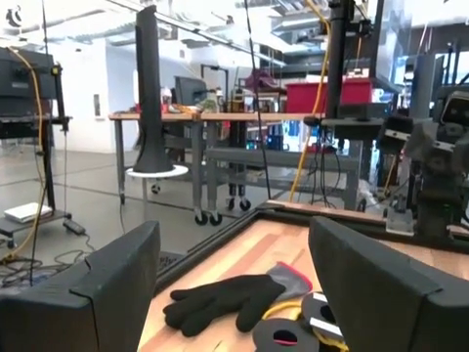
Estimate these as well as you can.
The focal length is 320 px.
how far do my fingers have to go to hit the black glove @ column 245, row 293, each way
right: 45 mm, down: 246 mm and forward: 264 mm

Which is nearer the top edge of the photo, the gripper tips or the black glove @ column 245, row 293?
the gripper tips

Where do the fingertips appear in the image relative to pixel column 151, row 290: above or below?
above

